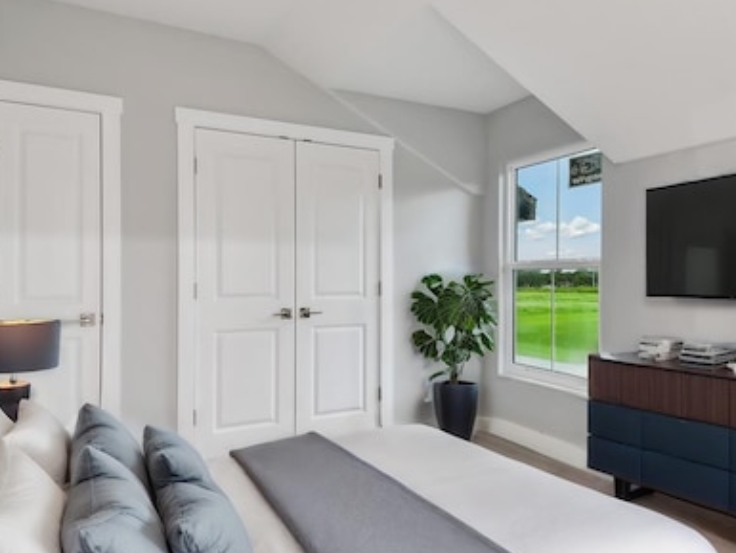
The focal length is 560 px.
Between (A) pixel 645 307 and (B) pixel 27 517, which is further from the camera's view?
(A) pixel 645 307

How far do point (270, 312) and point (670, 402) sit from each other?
2.46 m

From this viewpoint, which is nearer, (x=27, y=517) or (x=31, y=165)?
(x=27, y=517)

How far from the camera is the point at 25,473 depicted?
1352 mm

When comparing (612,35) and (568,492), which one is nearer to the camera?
(568,492)

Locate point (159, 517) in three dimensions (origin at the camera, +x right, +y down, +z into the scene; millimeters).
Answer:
(-522, 607, 1426)

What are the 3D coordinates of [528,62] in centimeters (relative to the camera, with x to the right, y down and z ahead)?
(87, -116, 301)

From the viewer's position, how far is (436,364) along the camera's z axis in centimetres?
454

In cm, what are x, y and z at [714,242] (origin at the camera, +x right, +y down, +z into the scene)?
(185, -18, 293)

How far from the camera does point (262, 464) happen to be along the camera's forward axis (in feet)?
7.05

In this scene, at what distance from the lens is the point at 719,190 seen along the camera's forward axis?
2.91 meters

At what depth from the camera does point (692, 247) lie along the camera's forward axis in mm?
3043

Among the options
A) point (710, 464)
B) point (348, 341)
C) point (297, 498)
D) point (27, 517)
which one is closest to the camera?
point (27, 517)

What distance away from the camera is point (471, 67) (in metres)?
3.75

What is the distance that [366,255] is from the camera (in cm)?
421

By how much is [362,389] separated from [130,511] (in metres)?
2.98

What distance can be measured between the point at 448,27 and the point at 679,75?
125 cm

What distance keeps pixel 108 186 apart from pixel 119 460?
2.15 meters

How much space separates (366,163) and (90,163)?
72.4 inches

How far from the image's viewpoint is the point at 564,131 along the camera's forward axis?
3.91m

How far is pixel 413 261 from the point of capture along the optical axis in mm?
4436

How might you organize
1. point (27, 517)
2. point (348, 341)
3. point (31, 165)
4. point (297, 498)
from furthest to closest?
1. point (348, 341)
2. point (31, 165)
3. point (297, 498)
4. point (27, 517)

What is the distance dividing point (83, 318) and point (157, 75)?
5.04 feet
